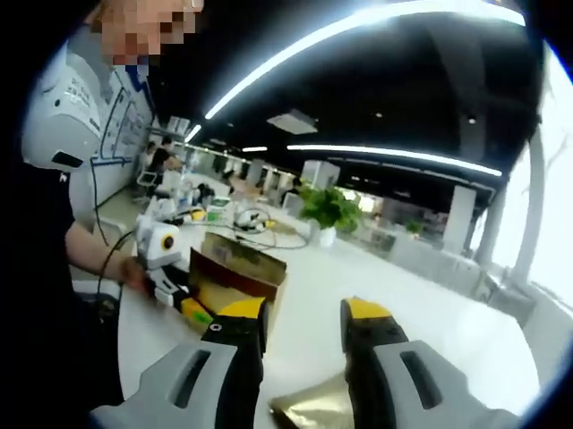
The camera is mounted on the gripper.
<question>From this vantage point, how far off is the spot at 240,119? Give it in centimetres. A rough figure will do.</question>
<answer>It's 460 cm away.</answer>
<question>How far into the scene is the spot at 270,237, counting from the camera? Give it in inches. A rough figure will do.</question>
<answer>I'd say 36 in.</answer>
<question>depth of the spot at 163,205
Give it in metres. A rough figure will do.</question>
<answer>The spot at 163,205 sits about 0.61 m away.</answer>
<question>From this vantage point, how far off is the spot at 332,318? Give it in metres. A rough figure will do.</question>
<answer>Roughly 0.39 m from the viewpoint.</answer>
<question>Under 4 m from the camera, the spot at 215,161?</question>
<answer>no</answer>
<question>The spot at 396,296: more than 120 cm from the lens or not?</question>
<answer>no</answer>
